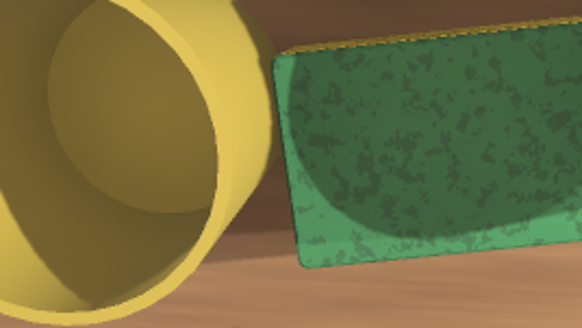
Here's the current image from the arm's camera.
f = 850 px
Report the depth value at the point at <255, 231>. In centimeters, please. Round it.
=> The depth is 28 cm.
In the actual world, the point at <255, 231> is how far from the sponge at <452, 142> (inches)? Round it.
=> Roughly 3 in.
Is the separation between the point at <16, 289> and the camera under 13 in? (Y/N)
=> Y
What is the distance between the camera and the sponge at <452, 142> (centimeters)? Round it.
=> It's about 23 cm away.
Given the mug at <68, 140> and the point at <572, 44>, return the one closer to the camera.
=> The point at <572, 44> is nearer the lens.
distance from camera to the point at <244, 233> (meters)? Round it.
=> The depth is 0.28 m.
